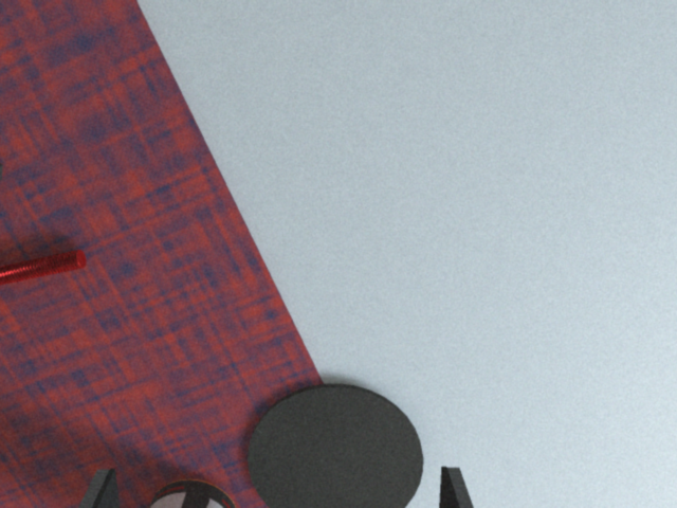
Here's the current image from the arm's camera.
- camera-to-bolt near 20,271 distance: 32.2 centimetres
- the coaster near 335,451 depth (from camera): 36.5 centimetres
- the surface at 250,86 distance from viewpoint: 30.6 centimetres
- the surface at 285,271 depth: 33.7 centimetres
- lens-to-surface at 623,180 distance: 32.0 centimetres
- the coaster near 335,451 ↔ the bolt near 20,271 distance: 19.3 centimetres
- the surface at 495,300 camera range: 34.1 centimetres
